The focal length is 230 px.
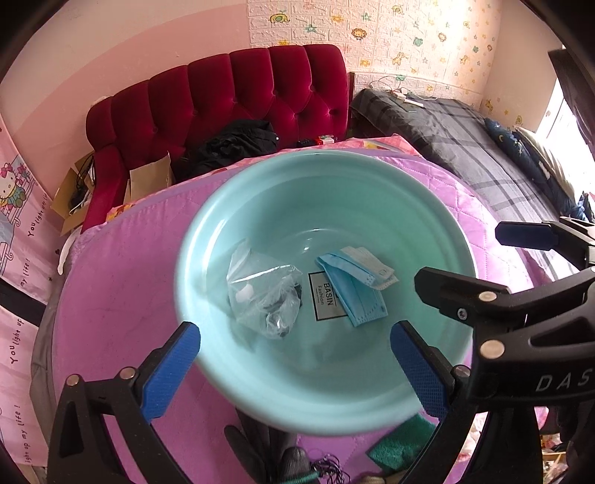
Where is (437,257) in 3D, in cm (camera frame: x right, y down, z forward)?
(14.9, -0.1, 20.4)

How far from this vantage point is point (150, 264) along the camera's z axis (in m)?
0.275

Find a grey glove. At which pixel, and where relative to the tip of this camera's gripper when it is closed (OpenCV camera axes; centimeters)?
(267, 454), offset (-2.4, 14.6, 2.2)

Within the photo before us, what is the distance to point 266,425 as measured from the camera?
7.02 inches

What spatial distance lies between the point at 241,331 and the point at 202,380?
0.080m

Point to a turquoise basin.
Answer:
(260, 383)

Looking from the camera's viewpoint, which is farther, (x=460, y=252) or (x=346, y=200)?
(x=346, y=200)

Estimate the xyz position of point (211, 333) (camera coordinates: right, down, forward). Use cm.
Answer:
(-6.2, 5.7, 15.9)

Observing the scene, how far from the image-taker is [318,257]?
265mm

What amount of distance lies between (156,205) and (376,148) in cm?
44.5

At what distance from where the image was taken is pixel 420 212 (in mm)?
217

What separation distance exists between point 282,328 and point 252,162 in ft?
1.090

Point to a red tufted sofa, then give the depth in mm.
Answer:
(231, 96), 761 mm

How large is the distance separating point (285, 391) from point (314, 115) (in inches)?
42.83

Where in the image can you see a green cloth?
(401, 442)

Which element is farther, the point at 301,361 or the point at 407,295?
the point at 407,295

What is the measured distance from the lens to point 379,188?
0.785ft

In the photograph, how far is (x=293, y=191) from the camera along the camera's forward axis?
256 millimetres

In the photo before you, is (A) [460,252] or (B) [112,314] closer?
(A) [460,252]

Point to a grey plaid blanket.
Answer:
(483, 148)

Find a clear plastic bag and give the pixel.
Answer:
(266,294)

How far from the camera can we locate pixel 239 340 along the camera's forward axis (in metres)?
0.195

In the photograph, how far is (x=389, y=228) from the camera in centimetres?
25.4
